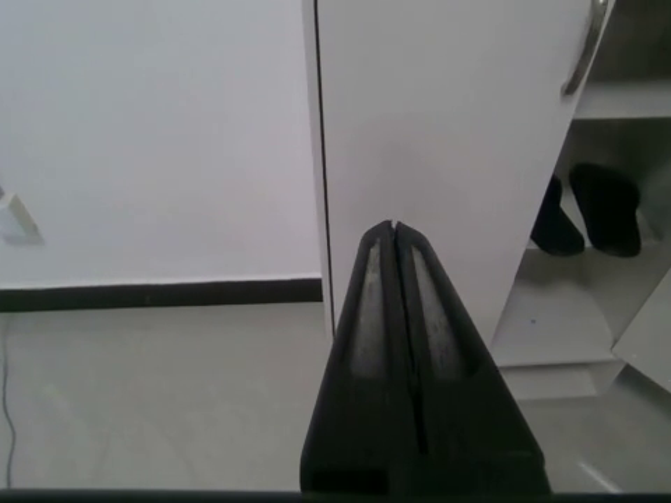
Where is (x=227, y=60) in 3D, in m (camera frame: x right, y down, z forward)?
(-0.161, -0.285, 0.694)

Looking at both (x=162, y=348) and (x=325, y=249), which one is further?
(x=162, y=348)

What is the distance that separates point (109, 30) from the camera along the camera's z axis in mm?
663

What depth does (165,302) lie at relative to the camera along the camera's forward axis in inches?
41.32

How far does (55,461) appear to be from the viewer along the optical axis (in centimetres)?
84.6

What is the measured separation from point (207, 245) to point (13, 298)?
0.474 meters

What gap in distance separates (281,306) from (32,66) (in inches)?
24.85

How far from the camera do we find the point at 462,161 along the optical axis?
48.0 centimetres

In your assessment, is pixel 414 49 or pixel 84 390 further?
pixel 84 390

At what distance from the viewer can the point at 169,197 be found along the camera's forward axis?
867 millimetres

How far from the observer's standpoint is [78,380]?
0.952 m

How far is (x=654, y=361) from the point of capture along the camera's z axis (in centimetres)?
72.6

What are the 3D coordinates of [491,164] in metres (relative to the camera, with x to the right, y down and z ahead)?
(0.167, -0.094, 0.486)

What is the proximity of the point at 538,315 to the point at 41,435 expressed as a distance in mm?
972

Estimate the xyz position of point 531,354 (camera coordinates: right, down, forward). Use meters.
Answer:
(0.352, 0.185, 0.804)

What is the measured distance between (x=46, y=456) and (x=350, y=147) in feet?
2.714

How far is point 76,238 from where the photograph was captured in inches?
36.64

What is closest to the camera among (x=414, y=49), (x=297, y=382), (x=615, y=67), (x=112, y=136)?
(x=414, y=49)

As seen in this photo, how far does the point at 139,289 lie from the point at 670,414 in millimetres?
1141

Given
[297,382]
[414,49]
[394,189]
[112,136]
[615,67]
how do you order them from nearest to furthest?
[414,49]
[394,189]
[615,67]
[112,136]
[297,382]

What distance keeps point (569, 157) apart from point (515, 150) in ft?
1.333

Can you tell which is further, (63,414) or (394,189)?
(63,414)

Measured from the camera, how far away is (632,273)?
2.467ft
